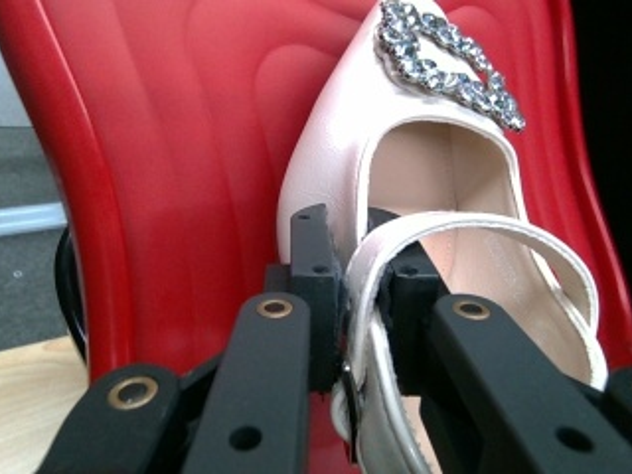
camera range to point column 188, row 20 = 6 in
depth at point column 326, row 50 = 7 in
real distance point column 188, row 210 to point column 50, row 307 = 45 in
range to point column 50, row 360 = 17 in
